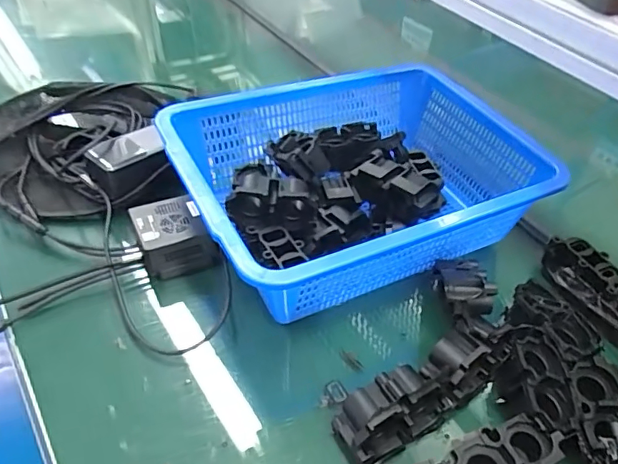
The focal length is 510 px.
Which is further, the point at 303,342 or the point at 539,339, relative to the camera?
the point at 303,342

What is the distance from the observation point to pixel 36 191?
2.290 feet

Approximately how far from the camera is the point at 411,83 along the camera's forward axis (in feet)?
2.447

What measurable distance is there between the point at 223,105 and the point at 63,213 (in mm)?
237

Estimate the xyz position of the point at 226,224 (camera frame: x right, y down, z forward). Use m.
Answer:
(-0.073, -0.006, 0.473)

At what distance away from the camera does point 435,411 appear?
450mm

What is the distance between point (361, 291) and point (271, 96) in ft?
0.935

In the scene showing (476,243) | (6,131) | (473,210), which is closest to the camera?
(473,210)

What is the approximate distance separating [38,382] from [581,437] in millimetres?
504

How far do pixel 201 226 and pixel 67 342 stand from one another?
17.8 cm

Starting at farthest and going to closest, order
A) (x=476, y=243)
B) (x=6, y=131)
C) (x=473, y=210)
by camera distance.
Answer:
(x=6, y=131)
(x=476, y=243)
(x=473, y=210)

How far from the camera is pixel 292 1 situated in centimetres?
174.2

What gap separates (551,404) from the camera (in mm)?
431

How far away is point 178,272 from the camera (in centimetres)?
59.0

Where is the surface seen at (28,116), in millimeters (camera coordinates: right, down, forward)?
(-386, -157, 764)

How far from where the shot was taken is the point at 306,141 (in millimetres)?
644

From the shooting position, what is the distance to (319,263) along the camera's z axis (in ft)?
1.424

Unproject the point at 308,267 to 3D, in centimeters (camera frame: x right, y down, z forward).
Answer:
(0.1, 3.0, 43.3)

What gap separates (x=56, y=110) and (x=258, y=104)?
12.09 inches

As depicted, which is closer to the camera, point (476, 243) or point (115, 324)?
point (115, 324)

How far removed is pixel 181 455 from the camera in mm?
436

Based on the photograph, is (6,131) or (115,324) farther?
(6,131)

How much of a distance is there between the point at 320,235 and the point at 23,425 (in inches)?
47.53
